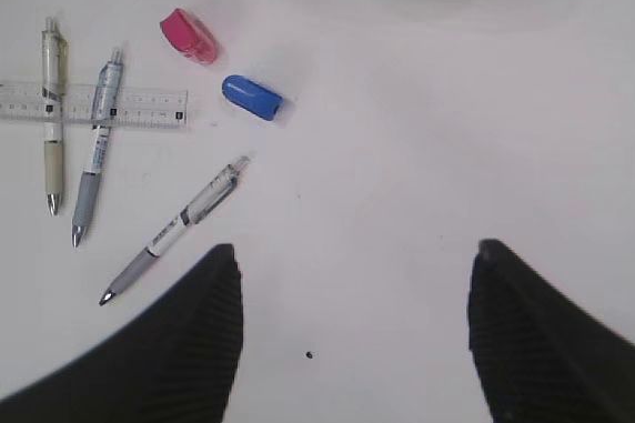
lateral correction for the blue sharpener at (248,94):
Left
TCP to the blue sharpener at (248,94) along tool axis:
10 inches
